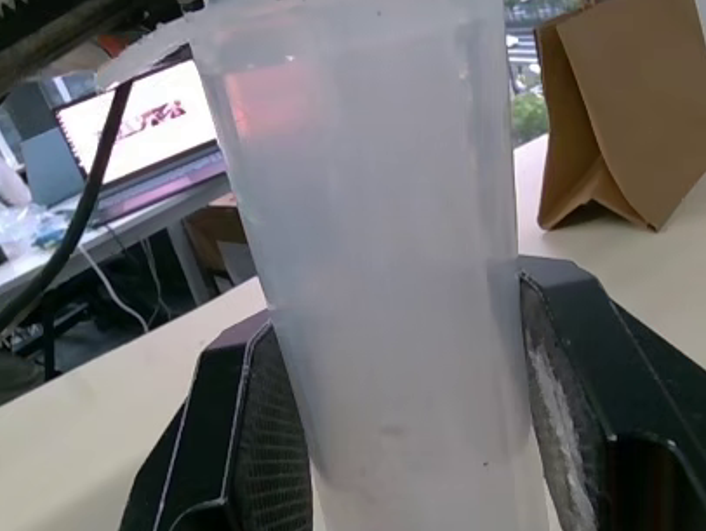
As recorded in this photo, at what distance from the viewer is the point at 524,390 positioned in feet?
0.298

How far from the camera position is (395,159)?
0.078 meters

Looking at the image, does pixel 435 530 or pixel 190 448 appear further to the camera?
pixel 435 530

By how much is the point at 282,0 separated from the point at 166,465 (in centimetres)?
4.9

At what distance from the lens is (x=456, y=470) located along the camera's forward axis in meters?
0.090

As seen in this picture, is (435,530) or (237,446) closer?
(237,446)

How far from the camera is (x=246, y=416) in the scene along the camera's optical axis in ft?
0.233

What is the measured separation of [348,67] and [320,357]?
0.035 meters

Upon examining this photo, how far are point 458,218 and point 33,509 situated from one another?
1.320ft

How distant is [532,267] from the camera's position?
90 millimetres

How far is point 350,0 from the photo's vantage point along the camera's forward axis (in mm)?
72

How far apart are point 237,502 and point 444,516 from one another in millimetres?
40

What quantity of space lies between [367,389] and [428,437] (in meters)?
0.011

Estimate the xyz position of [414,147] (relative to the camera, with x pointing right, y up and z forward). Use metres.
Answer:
(0.007, 0.013, 0.078)

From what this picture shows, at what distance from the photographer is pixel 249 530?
63mm

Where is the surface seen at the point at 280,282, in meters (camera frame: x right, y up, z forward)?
(-0.009, -0.002, 0.084)

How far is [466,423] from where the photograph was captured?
8.8 centimetres

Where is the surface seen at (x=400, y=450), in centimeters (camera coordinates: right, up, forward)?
(0.6, -2.4, 8.9)

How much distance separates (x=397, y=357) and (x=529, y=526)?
0.036 metres

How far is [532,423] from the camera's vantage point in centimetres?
9.2
